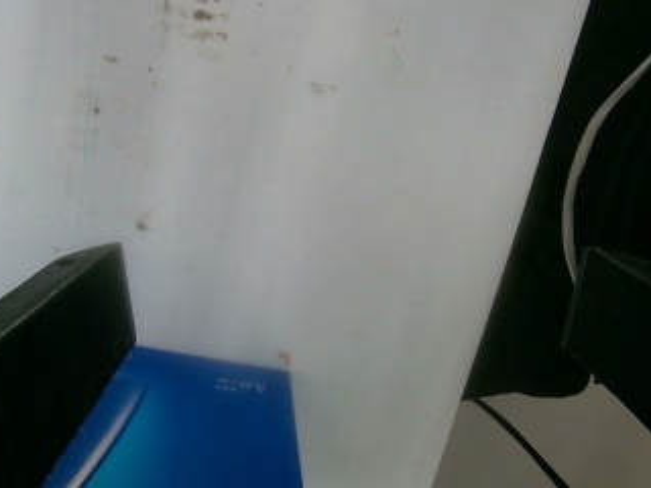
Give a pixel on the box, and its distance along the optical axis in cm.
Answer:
[186, 428], 23.2 cm

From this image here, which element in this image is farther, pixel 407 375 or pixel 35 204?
pixel 407 375

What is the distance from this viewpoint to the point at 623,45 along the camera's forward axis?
0.39 meters

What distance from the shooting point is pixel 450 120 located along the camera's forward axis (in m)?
0.30

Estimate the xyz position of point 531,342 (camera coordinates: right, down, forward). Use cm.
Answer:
(20.9, 10.0, 45.8)

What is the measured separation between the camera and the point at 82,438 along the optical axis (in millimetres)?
205

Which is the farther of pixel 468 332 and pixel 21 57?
pixel 468 332

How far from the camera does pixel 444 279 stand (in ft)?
1.07

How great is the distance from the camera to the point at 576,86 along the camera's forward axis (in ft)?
1.35

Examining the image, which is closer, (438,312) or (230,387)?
(230,387)

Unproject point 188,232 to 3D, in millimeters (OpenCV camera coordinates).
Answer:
(-92, -7, 290)

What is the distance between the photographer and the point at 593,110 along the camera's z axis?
41.4 centimetres

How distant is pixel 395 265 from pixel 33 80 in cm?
25.9

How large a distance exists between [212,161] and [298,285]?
0.336ft

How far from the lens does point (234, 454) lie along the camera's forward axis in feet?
0.73

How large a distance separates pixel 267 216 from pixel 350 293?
8.2cm

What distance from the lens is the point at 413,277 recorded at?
0.32 metres

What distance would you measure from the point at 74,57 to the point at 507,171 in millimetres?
289
